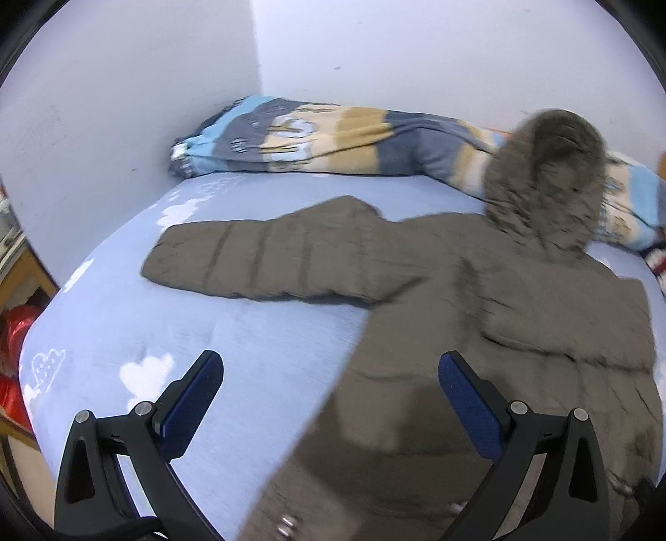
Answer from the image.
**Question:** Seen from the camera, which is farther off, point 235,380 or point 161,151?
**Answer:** point 161,151

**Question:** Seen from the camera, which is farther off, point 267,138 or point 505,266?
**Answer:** point 267,138

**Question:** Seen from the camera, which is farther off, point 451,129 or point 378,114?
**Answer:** point 378,114

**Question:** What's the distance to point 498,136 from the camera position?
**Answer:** about 478 mm

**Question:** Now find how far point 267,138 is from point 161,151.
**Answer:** about 354 mm

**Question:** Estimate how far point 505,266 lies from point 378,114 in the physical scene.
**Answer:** about 556 mm

